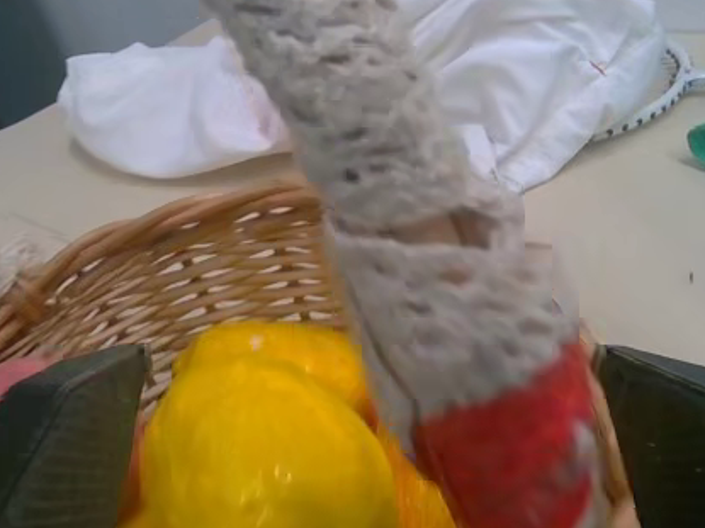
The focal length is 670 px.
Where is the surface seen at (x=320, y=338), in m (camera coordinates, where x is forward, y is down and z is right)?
(0.204, 0.023, -0.010)

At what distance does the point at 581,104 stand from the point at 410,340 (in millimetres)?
371

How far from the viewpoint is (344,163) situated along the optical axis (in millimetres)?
69

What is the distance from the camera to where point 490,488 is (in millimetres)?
69

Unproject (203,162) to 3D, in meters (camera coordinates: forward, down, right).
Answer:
(0.465, -0.070, -0.103)

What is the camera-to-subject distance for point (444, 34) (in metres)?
0.41

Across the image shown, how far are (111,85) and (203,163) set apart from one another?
134mm

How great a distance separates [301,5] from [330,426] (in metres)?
0.10

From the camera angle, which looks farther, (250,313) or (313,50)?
(250,313)

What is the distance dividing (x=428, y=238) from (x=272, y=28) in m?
0.03

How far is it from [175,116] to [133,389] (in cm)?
43.8

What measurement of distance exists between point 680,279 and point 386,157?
285 mm

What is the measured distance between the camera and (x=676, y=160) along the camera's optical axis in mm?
395

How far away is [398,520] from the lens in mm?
147

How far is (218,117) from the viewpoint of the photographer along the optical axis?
1.543 feet

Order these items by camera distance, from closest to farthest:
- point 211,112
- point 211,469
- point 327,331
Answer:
point 211,469
point 327,331
point 211,112

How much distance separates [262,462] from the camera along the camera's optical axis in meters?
0.14

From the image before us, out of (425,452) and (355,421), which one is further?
(355,421)

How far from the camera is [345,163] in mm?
69

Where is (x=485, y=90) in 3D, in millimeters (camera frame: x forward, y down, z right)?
(409, -102, 78)

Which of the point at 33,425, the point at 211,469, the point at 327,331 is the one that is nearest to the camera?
the point at 33,425

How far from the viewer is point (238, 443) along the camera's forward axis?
138mm

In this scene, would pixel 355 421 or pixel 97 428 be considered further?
pixel 355 421
